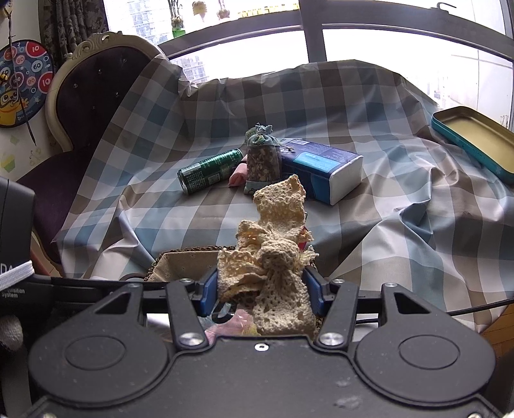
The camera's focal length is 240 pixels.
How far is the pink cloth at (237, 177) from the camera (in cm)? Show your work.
Real size: about 4.0 cm
Opposite edges: (237, 166), (237, 186)
Size in pixels = 186 - 166 = 20 px
Distance = focal length * real size / size in pixels = 240 * 4.0 / 20 = 48.0 cm
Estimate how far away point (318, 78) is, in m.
0.64
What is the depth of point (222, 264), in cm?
12.6
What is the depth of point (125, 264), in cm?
34.6
